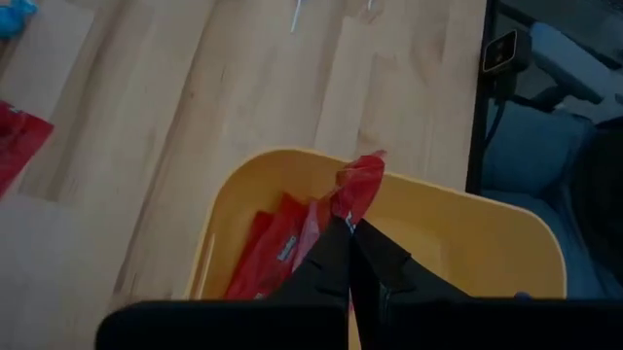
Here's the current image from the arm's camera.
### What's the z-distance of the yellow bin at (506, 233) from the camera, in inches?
11 in.

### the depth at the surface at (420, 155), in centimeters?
37 cm.

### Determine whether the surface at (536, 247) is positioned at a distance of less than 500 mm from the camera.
Yes.

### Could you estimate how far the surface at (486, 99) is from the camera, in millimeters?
409 mm.

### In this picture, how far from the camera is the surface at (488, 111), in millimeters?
407 mm.

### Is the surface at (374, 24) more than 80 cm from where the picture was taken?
No.

